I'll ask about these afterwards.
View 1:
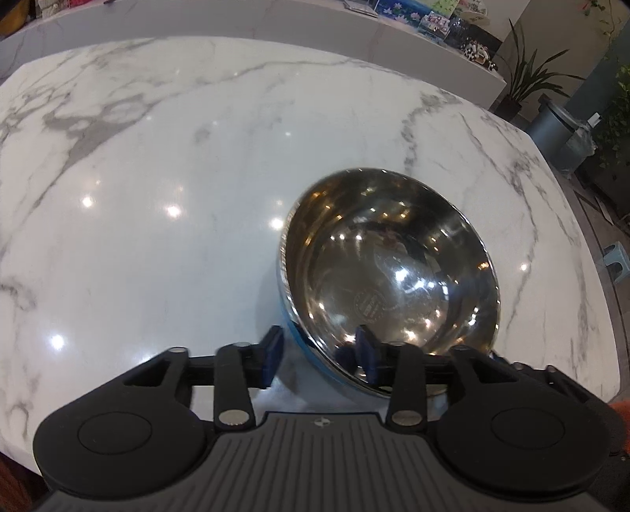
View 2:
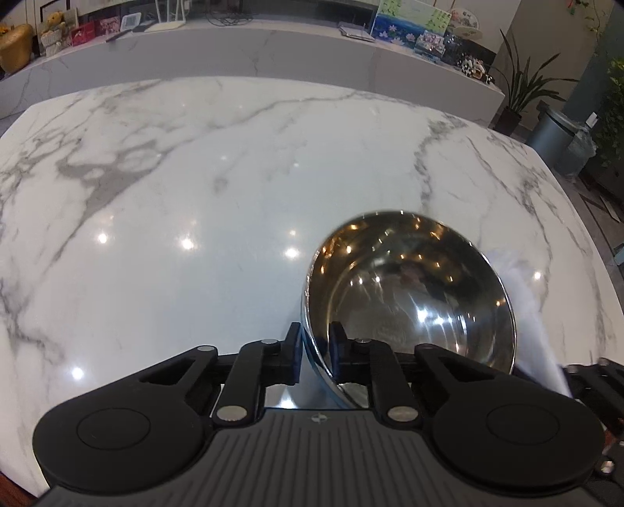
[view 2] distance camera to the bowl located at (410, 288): 18.3 centimetres
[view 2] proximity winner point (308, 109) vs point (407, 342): point (407, 342)
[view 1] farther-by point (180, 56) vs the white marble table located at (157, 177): 9.6 centimetres
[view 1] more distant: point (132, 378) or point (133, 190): point (133, 190)
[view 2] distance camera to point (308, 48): 106.7 centimetres
